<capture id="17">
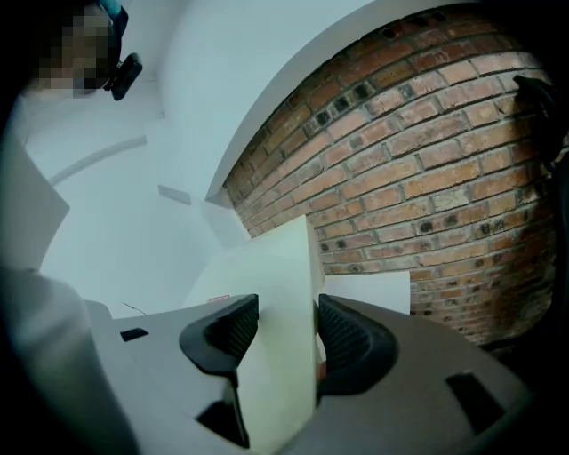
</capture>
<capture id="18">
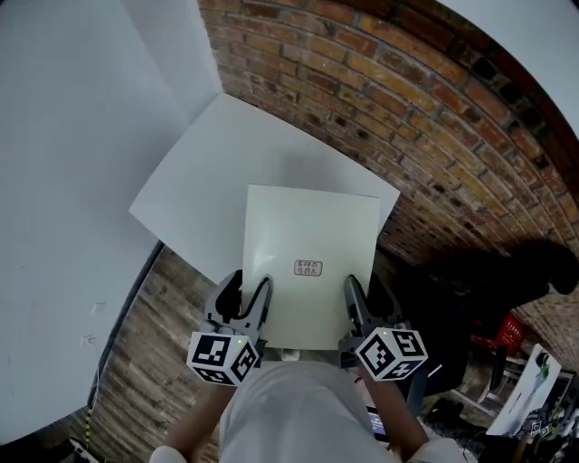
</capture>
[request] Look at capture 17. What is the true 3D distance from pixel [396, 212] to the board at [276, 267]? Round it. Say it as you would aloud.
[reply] sixteen inches
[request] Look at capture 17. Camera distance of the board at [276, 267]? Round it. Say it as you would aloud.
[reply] five inches
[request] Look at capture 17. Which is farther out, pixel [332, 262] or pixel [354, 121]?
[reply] pixel [332, 262]
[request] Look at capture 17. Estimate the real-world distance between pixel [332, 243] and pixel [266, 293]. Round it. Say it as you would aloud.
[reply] eighteen inches
